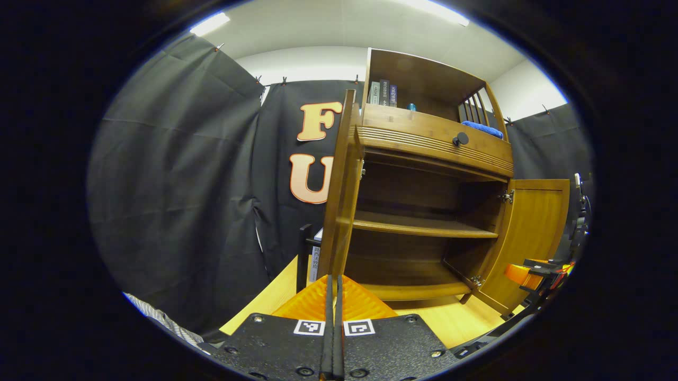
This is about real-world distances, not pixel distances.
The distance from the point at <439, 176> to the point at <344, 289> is 33 inches.
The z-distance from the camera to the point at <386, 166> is 30 inches.
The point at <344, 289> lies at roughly 4 inches from the camera.
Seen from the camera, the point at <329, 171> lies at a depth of 39 inches.
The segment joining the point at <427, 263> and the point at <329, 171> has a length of 33 inches.
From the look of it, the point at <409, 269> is 28 inches from the camera.
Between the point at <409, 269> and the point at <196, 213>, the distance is 43 inches.
